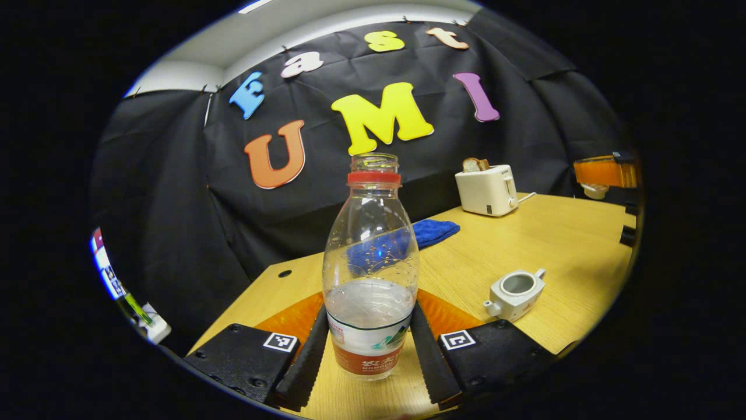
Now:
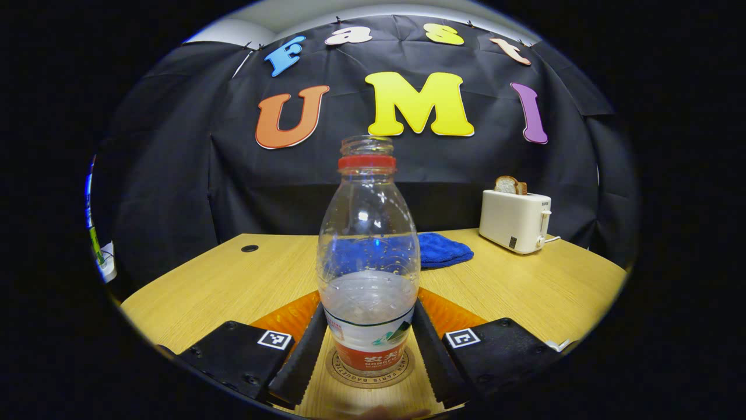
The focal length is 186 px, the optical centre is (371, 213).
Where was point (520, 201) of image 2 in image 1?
[484, 176]
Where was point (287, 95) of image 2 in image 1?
[268, 136]
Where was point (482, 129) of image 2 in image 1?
[439, 125]
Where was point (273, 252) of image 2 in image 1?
[306, 271]
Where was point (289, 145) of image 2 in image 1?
[288, 181]
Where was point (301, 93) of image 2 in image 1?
[279, 132]
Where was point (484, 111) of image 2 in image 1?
[437, 108]
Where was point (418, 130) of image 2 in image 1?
[388, 142]
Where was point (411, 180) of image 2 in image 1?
hidden
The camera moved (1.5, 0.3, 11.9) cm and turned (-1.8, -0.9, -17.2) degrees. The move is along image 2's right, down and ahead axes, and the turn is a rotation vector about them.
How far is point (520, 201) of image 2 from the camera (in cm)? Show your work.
In image 1: (484, 176)
Lens distortion: too large to triangulate
Depth by eye ≈ 30.7 cm
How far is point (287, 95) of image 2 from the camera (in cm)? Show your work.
In image 1: (268, 136)
Lens distortion: too large to triangulate
Depth by eye ≈ 50.8 cm
